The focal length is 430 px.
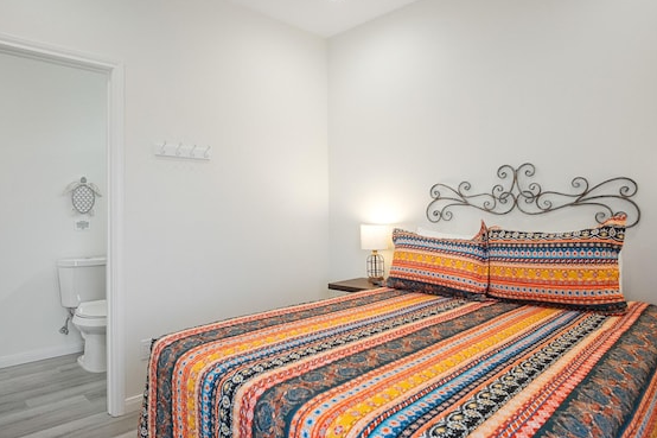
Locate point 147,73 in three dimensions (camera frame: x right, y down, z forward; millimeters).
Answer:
(-1146, -921, 2705)

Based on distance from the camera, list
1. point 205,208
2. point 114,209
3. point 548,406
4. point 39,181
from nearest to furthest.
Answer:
point 548,406 → point 114,209 → point 205,208 → point 39,181

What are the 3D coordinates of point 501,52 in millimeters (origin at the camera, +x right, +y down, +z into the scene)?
(1119, -1081, 2903)

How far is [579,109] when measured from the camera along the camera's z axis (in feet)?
8.45

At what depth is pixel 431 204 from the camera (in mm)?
3247

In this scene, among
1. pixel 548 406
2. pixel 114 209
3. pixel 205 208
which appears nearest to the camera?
pixel 548 406

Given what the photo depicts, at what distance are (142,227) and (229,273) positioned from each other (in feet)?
2.45

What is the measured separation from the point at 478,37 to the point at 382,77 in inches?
31.3

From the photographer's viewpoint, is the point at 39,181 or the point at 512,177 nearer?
the point at 512,177

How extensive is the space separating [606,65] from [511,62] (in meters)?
0.54

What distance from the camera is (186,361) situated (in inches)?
59.0

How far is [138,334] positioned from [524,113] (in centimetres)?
279

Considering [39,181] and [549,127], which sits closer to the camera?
[549,127]

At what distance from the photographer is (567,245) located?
2.21 m

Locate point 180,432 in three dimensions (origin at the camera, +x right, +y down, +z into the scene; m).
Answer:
(-0.52, 0.75, 1.49)

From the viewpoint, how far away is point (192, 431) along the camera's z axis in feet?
4.70

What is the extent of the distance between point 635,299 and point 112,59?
326cm

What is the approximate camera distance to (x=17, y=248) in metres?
3.44

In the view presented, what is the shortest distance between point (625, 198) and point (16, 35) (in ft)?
11.0

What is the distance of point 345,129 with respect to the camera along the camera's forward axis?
381 cm

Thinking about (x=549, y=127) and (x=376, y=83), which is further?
(x=376, y=83)

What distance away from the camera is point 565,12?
8.66 feet

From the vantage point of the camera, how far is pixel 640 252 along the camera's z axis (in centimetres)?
239
